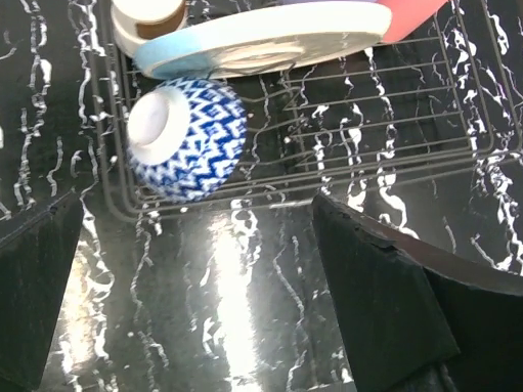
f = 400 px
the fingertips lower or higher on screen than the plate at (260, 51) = lower
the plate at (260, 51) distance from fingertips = 0.189 m
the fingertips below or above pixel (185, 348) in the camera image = above
